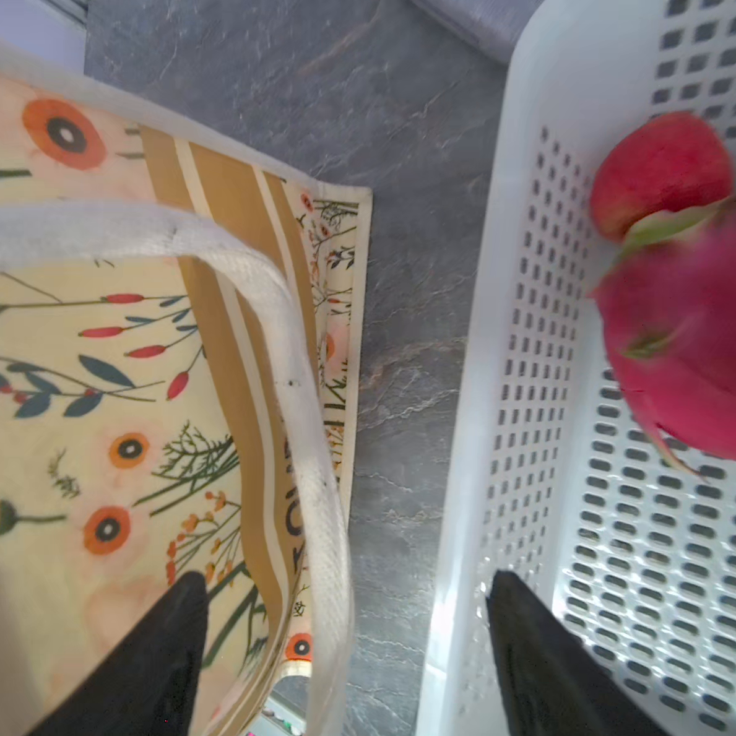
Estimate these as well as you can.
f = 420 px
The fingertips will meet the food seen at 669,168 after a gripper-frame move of 0.14 metres to the right, 0.08 metres up and 0.13 metres forward.
